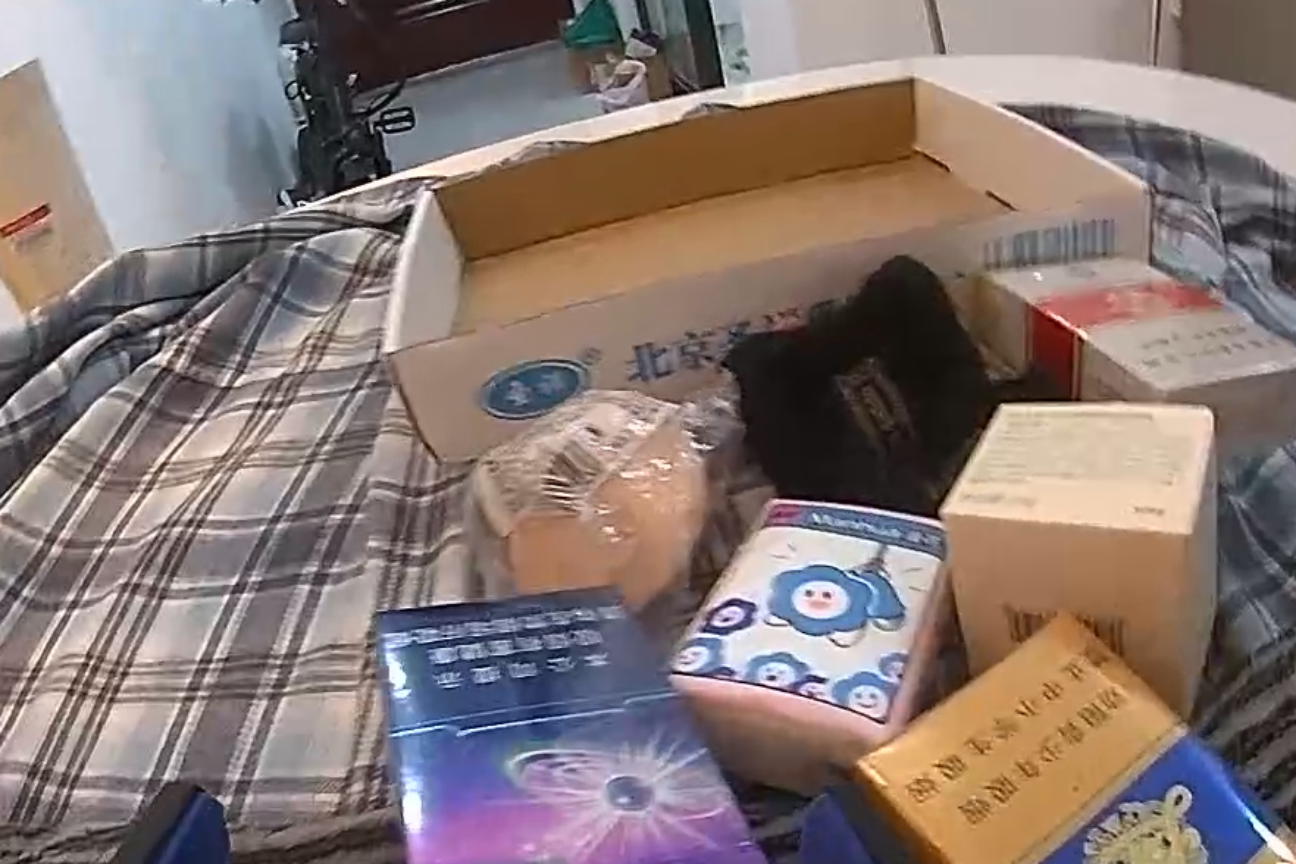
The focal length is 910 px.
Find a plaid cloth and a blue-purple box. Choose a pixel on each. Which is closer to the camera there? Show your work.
Plaid cloth: at (75, 517), depth ~ 33.0 cm
Blue-purple box: at (576, 823), depth ~ 12.5 cm
Depths: 12.5 < 33.0
Closer to the camera: blue-purple box
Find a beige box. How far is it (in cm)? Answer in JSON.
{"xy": [1077, 529], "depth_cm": 13.9}
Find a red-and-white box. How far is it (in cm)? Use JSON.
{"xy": [1149, 338], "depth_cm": 17.0}
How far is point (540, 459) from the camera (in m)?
0.197
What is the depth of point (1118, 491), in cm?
13.9
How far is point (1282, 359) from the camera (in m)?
0.151
